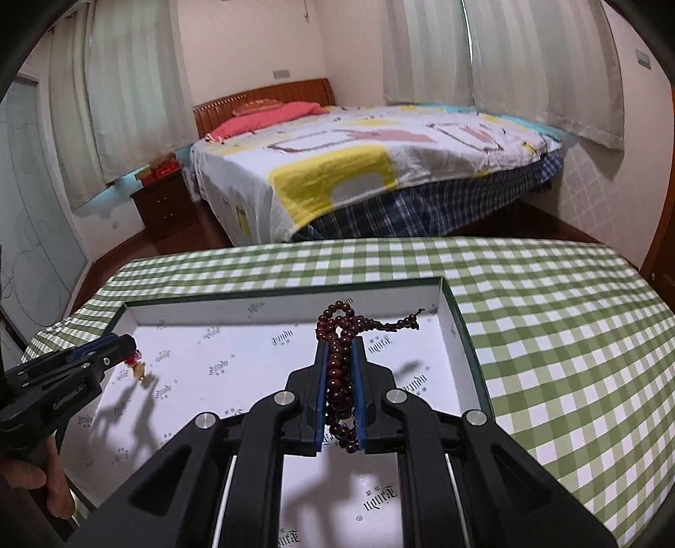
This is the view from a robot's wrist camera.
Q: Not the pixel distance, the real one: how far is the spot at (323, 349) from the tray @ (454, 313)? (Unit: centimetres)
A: 9.9
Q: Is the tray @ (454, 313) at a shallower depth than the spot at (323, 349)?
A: No
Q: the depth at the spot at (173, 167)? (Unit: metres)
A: 1.553
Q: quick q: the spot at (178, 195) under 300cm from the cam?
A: Yes
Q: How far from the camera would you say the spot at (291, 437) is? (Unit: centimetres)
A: 6.5
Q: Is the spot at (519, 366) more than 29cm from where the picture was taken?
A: No
